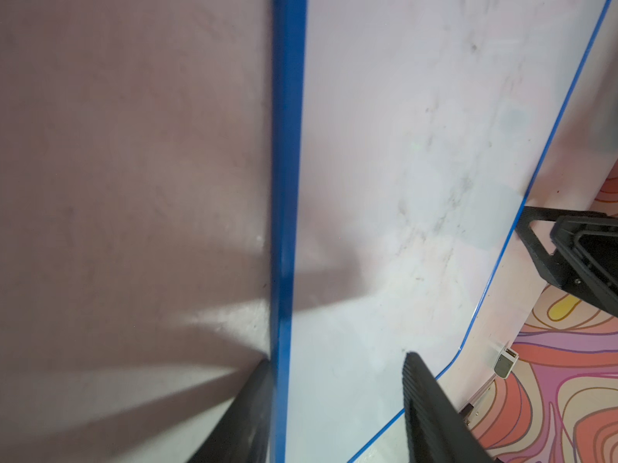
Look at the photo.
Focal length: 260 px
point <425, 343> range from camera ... 188 mm
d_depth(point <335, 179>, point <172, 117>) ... 27 mm
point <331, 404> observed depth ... 139 mm
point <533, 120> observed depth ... 140 mm
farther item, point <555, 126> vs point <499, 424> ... Point <499, 424>
